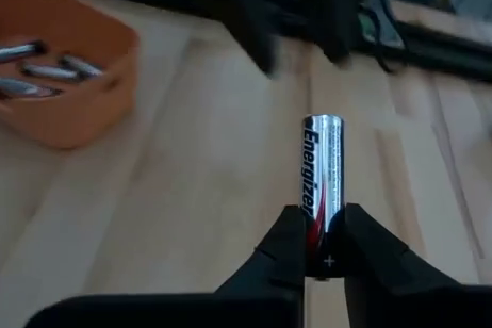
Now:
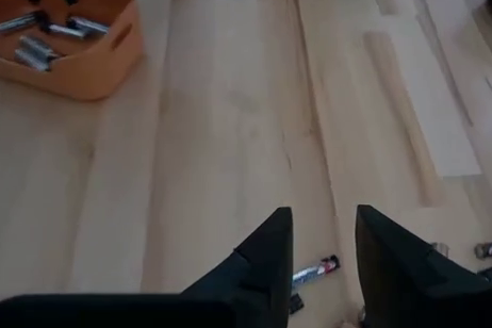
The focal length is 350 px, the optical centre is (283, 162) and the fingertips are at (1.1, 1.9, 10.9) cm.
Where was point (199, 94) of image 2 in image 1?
[182, 163]
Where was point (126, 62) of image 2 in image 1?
[108, 113]
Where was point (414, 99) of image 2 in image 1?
[420, 213]
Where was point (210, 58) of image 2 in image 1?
[204, 125]
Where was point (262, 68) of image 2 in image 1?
[259, 147]
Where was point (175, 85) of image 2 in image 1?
[158, 148]
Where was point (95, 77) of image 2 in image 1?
[69, 122]
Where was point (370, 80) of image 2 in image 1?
[374, 182]
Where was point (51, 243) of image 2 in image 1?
out of view
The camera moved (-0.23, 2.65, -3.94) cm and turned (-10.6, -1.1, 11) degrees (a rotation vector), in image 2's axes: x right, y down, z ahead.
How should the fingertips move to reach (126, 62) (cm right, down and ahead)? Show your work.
In image 1: (108, 113)
Lens distortion: small
With the camera's turn undone = (108, 113) rotated by (10.6, 1.1, -11) degrees = (98, 81)
Parallax in x = 98 - 126 = -28 px
Pixels from centre = 98 - 283 = -185 px
Depth = (focal length * move right - pixels from centre * move ahead) / parallax = (350 * (-0.23) - (-185) * (-3.94)) / (-28) = (-80.5 - 728.9) / (-28) = -809.4 / (-28) = 28.9 cm
Right of the camera ~ -13.2 cm
Down from the camera ~ -8.4 cm
From the fingertips = (right, down, depth) - fingertips = (-13.2, -8.4, 28.9) - (1.1, 1.9, 10.9) = (-14.3, -10.3, 18.0) cm
Is that point where the fingertips would close? no
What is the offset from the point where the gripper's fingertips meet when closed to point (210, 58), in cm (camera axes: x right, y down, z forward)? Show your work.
In image 1: (204, 125)
Lens distortion: small, but the parallax is too slight for a reliable depth
Depth ~ 33.3 cm
Right of the camera ~ -7.1 cm
Down from the camera ~ -10.0 cm
From the fingertips = (right, down, depth) - fingertips = (-7.1, -10.0, 33.3) - (1.1, 1.9, 10.9) = (-8.2, -11.9, 22.4) cm
Is that point where the fingertips would close? no
